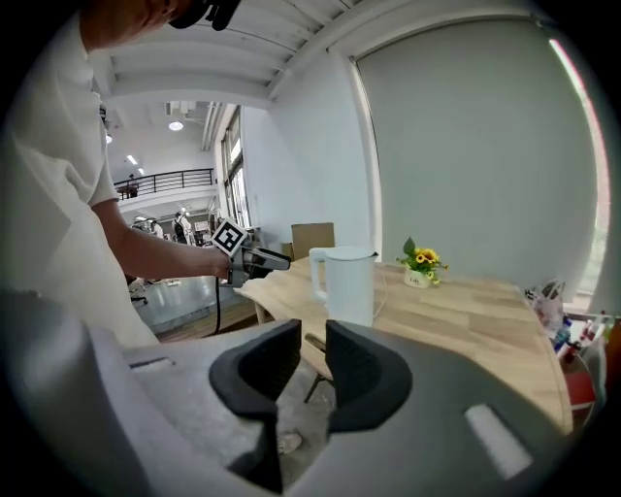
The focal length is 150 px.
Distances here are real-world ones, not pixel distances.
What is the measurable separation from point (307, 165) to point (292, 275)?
105.3cm

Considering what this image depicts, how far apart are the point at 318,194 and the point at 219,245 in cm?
113.8

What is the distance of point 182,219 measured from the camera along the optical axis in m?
3.08

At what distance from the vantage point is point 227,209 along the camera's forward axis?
4465 mm

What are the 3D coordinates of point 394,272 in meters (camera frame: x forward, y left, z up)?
(0.751, -0.461, -0.147)

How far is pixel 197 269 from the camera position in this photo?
30.3cm

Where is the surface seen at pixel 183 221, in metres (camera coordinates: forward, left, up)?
(3.076, 3.295, 0.624)

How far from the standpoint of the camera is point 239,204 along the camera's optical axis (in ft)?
12.49

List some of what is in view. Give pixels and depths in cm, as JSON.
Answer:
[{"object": "kettle", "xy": [350, 282], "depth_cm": 35.5}]

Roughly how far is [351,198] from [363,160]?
0.28 metres

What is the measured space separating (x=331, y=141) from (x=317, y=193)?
467 mm

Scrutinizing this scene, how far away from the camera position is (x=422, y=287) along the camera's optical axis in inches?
21.17

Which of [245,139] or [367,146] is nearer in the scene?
[367,146]

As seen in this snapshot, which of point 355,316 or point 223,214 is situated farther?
point 223,214

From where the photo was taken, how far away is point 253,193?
2328mm

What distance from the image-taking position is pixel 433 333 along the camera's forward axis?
31.7 cm

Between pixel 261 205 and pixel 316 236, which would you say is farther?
pixel 261 205

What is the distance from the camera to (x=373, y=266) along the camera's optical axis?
366 millimetres
